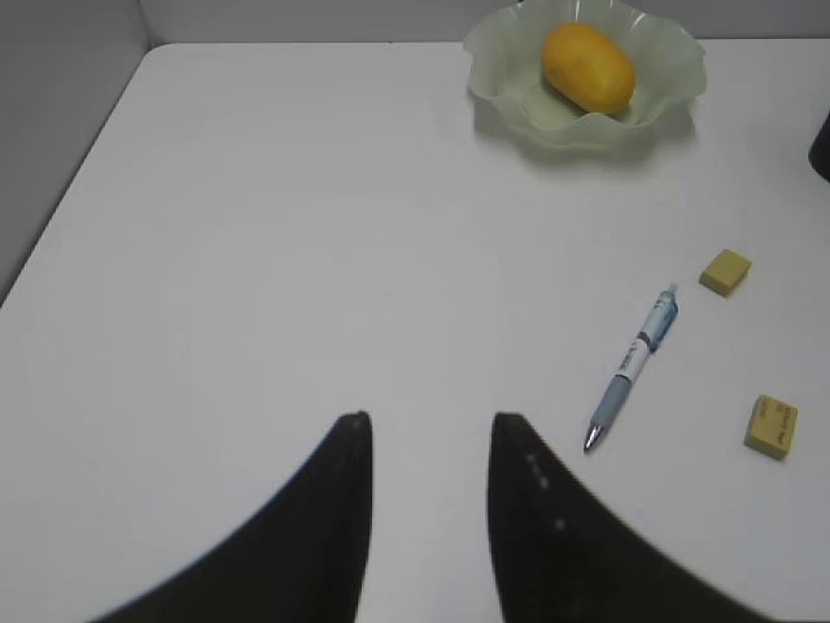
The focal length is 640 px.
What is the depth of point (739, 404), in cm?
39.6
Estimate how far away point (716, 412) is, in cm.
39.3
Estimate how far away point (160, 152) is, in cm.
57.4
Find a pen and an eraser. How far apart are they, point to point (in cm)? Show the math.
Pen: at (664, 312), depth ≈ 43.2 cm
Eraser: at (770, 428), depth ≈ 37.5 cm
Offset in the image plane ≈ 7.7 cm
Depth offset = 43.2 − 37.5 = 5.7 cm
Straight-line distance = √(offset in the image plane² + depth offset²) = √(7.7² + 5.7²) = 9.6 cm
